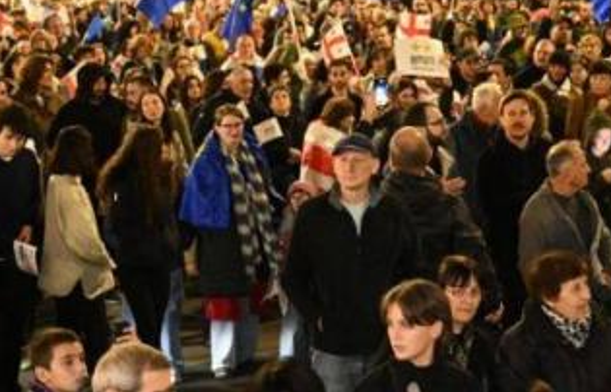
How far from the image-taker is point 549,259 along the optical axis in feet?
24.0

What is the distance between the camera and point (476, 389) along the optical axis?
20.2 feet

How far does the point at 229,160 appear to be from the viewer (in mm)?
11673

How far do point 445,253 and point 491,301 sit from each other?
0.86 m

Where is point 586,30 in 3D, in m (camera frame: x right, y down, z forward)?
(2.92, -1.73, 21.31)

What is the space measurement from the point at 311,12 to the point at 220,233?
2329cm

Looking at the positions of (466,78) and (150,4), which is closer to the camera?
(466,78)

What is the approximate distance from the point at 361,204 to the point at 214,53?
44.0 ft

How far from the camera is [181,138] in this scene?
13747 millimetres

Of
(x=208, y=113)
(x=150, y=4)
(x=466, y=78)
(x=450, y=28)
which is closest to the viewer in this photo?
(x=208, y=113)

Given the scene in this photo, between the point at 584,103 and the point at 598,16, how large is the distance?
898 cm

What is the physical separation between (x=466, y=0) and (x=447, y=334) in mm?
26256

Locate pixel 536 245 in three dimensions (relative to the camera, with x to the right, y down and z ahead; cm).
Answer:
(109, 23, 972)

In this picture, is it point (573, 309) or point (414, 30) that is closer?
point (573, 309)

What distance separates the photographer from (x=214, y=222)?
11644 mm

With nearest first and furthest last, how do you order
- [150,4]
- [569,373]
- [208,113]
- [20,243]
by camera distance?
[569,373] → [20,243] → [208,113] → [150,4]

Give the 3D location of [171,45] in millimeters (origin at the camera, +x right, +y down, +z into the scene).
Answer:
(-1523, -1711, 23175)

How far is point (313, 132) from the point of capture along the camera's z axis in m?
11.8

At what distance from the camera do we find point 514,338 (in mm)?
7396

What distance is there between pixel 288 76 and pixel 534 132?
518 cm

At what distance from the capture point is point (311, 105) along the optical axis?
15.3 m

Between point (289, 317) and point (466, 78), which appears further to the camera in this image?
point (466, 78)

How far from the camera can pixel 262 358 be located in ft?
41.3
